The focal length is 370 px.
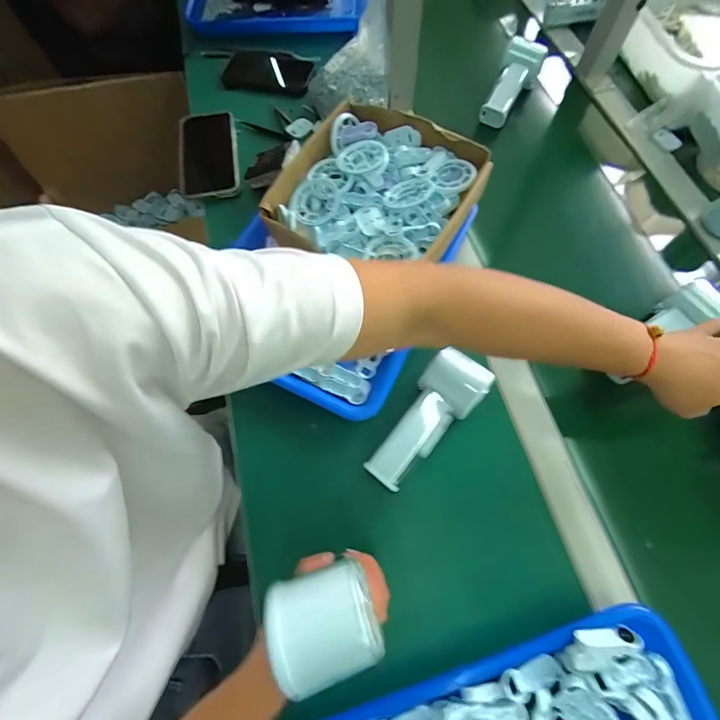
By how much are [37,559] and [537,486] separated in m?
0.37

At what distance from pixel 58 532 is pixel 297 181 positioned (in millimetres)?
405

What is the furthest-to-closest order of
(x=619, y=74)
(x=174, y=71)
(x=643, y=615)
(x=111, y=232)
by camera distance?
(x=174, y=71) > (x=619, y=74) > (x=643, y=615) > (x=111, y=232)

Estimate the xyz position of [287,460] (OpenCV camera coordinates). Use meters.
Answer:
(-0.073, 0.104, 0.388)

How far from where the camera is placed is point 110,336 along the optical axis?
150mm

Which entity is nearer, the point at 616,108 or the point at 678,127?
the point at 678,127

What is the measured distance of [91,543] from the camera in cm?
19.5

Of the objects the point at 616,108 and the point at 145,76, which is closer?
the point at 616,108

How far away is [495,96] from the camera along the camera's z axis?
0.53 metres

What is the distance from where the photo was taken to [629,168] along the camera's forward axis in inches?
24.06

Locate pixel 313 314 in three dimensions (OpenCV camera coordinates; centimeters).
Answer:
(-2.5, -2.5, 20.3)

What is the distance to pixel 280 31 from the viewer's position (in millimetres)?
645

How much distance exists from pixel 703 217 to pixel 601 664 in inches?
20.92

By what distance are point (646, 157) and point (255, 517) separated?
75.0 centimetres

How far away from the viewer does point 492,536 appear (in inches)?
14.05

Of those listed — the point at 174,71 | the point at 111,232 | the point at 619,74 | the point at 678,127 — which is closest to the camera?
the point at 111,232

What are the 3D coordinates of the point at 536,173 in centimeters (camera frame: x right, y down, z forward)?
(40.8, -42.8, 81.2)

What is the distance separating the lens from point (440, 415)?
1.192ft

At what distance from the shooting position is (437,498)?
0.38m

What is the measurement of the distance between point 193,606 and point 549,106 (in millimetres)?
920

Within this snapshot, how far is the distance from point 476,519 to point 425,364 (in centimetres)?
16.2

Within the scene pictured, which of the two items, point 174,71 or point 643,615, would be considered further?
point 174,71

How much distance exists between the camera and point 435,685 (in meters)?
0.29
